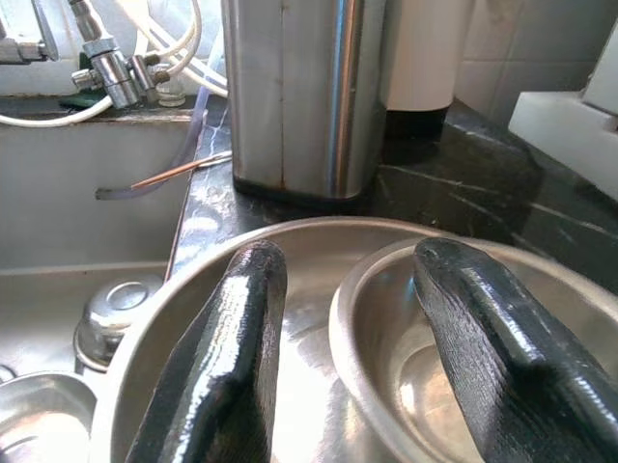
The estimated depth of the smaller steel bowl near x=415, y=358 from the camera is 19 centimetres.
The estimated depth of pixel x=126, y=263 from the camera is 57 centimetres.
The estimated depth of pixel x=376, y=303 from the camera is 16 centimetres.
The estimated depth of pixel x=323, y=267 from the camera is 22 centimetres.
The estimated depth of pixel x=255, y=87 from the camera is 26 centimetres.
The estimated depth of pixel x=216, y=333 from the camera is 6 centimetres.
